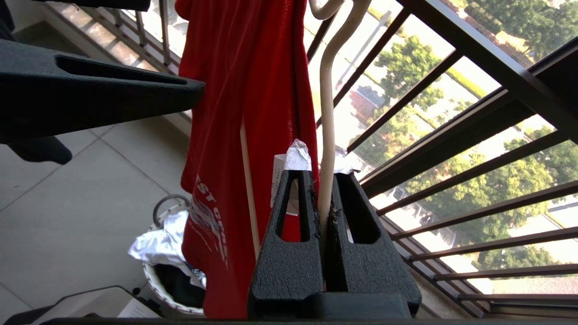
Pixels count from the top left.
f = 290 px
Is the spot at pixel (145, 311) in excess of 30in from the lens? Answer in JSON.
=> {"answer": true}
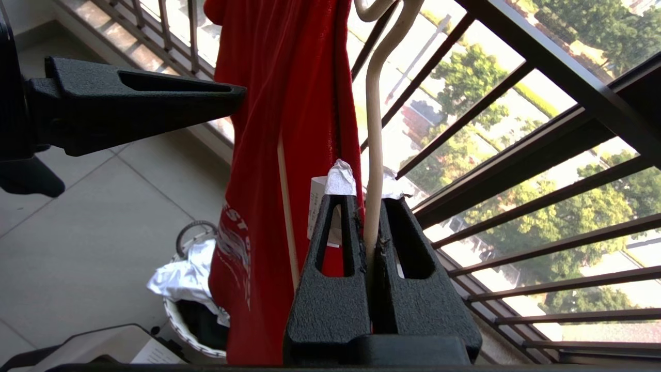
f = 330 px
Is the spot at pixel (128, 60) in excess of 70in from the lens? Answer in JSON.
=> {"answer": false}
